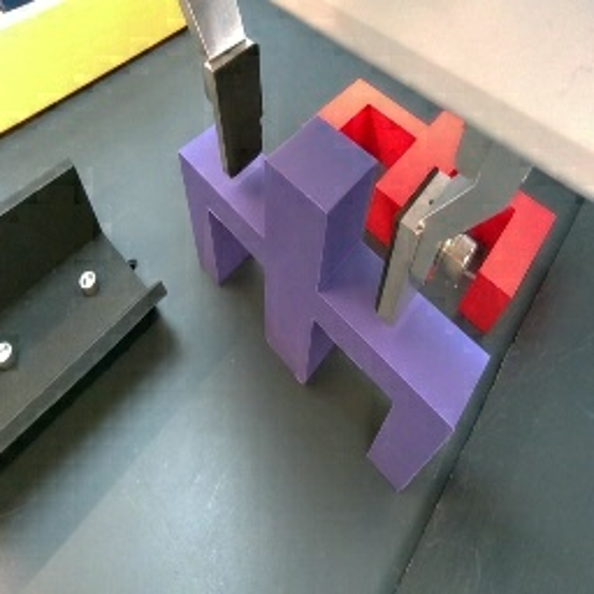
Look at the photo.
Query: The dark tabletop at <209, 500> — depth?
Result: About 17.5 cm
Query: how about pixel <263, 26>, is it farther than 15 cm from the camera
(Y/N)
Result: Y
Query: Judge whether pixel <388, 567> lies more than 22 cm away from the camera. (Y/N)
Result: N
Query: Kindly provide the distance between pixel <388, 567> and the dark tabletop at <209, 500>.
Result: About 8.7 cm
